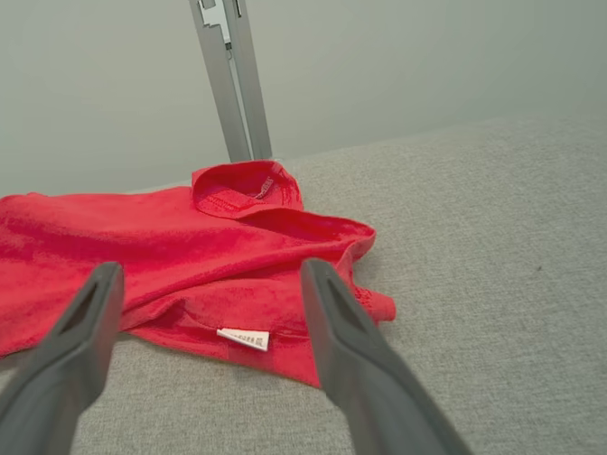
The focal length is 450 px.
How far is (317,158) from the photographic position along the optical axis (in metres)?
0.47

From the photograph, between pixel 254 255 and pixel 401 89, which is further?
pixel 401 89

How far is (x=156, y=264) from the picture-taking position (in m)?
0.29

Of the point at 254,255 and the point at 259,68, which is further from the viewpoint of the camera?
the point at 259,68

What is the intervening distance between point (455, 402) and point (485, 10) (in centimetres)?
63.3

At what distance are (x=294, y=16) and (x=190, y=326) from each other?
1.815 feet

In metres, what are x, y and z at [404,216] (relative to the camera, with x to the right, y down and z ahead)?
(0.069, -0.008, 0.344)

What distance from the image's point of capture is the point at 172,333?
0.835ft

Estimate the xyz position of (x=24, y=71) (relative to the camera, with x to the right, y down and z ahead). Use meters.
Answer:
(-0.442, -0.255, 0.641)

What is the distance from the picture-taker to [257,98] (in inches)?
28.50

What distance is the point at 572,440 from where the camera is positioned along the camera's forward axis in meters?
0.21

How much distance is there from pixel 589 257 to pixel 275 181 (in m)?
0.21

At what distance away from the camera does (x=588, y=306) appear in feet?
0.86

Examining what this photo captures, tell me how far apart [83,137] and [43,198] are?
1.525ft

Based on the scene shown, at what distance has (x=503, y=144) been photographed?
0.43 m

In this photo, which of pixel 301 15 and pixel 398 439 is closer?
pixel 398 439

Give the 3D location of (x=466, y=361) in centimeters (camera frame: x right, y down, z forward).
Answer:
(7.7, 6.6, 23.9)

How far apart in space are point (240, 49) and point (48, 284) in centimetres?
51.3

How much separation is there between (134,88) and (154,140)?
0.306 feet

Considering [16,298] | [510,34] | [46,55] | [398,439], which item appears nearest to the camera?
[398,439]

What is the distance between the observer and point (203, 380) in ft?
0.78

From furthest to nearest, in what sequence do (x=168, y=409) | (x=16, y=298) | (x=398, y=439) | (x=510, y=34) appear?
(x=510, y=34) → (x=16, y=298) → (x=168, y=409) → (x=398, y=439)

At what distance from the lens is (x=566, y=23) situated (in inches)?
28.18
